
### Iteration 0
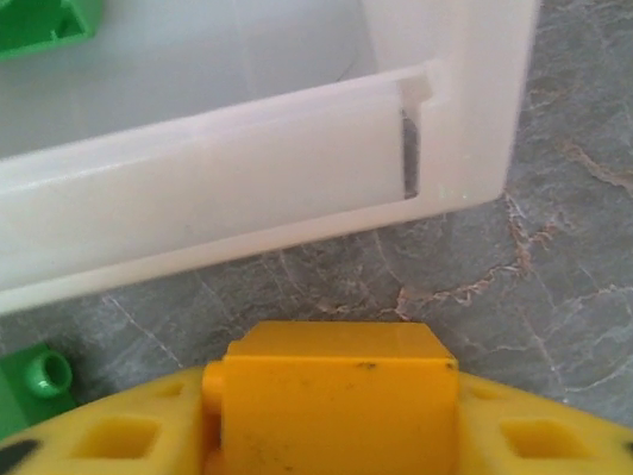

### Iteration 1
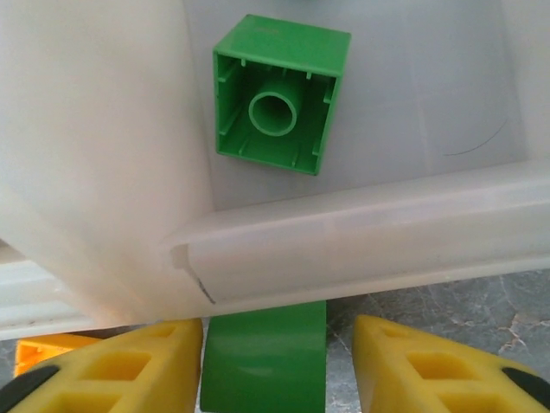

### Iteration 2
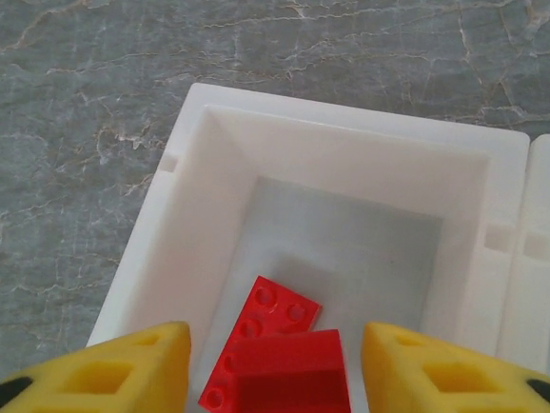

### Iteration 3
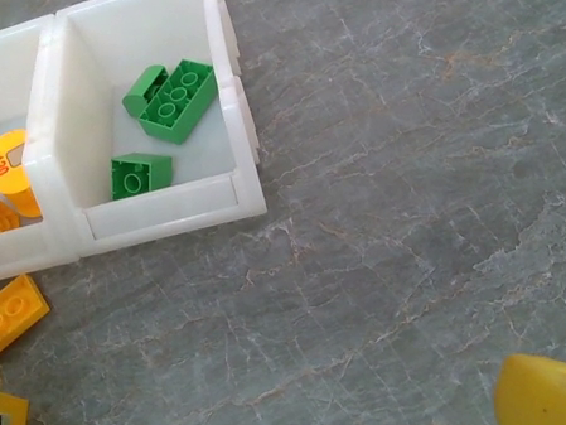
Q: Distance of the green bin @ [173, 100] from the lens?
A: ~35.4 cm
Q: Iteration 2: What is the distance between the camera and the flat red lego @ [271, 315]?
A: ~16.9 cm
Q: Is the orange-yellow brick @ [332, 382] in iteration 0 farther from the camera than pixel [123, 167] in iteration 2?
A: No
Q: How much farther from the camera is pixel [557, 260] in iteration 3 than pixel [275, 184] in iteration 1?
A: 16.2 cm
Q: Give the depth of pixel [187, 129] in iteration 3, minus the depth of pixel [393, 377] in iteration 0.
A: 28.1 cm
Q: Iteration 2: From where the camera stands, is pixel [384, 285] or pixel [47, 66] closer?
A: Pixel [384, 285]
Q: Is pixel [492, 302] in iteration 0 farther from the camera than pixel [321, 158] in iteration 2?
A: No
